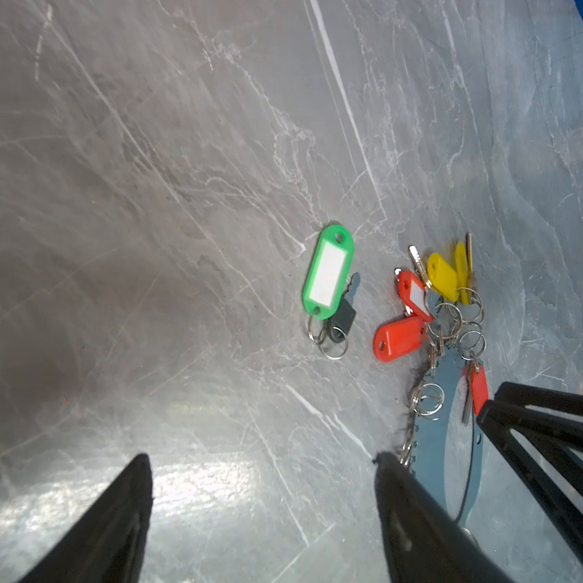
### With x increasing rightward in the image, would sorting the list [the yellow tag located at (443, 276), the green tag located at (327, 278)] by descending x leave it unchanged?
Yes

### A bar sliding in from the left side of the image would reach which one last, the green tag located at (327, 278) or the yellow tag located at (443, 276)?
The yellow tag

